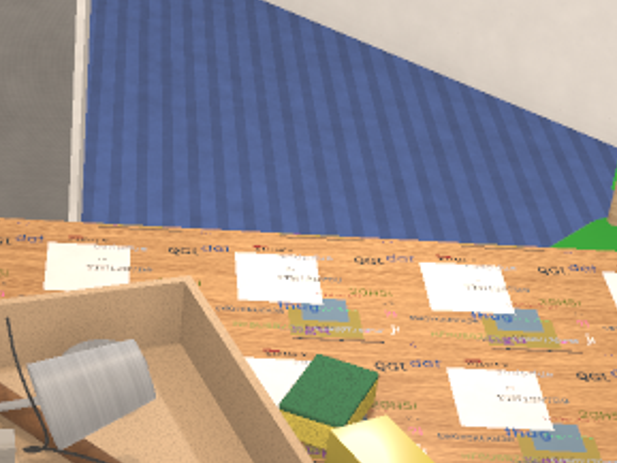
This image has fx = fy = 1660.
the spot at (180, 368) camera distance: 5ft
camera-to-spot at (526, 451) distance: 5ft
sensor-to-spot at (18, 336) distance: 5ft
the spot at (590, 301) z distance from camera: 6ft
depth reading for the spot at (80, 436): 5ft
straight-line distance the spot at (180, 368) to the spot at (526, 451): 1ft
